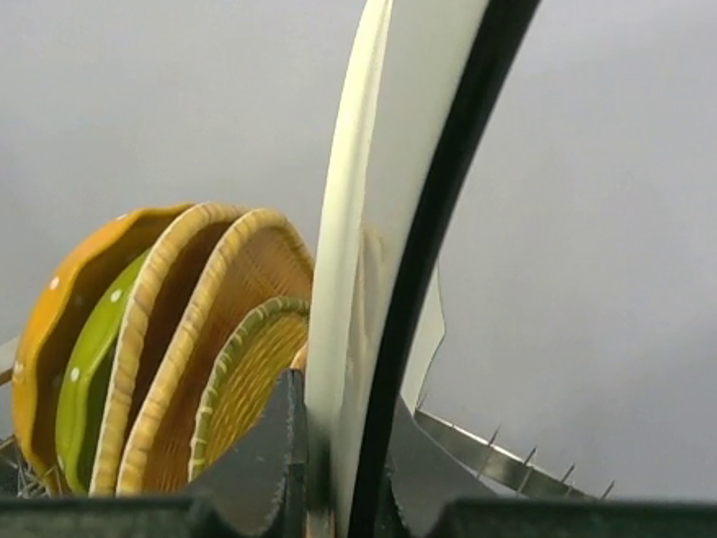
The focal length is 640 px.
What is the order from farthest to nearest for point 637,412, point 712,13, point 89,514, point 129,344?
point 637,412, point 712,13, point 129,344, point 89,514

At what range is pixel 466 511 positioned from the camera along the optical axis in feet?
0.12

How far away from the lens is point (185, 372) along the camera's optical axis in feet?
0.96

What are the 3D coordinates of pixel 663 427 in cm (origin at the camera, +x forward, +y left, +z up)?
(54.2, -26.1, -13.6)

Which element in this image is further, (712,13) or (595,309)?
(595,309)

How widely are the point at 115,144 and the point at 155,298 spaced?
13.51 inches

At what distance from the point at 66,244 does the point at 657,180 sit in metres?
0.54

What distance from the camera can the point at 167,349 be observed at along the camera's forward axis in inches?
11.64

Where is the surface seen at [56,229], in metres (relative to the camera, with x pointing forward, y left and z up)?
(0.633, 0.302, 0.039)

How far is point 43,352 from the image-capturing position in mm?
308

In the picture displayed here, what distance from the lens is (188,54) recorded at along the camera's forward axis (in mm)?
528

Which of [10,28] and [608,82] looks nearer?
[608,82]

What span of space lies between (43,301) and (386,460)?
283mm

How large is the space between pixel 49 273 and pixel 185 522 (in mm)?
693

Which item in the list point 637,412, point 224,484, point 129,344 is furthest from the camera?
point 637,412

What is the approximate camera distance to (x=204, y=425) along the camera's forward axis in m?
0.30

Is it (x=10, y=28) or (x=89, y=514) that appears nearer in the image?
(x=89, y=514)

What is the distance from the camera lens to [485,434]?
1.943ft

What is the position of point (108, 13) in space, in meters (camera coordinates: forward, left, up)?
(0.533, 0.207, 0.210)

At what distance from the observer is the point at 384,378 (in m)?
0.07

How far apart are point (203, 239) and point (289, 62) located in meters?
0.25

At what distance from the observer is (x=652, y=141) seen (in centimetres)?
46.3

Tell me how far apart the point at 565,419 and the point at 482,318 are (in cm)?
12.2
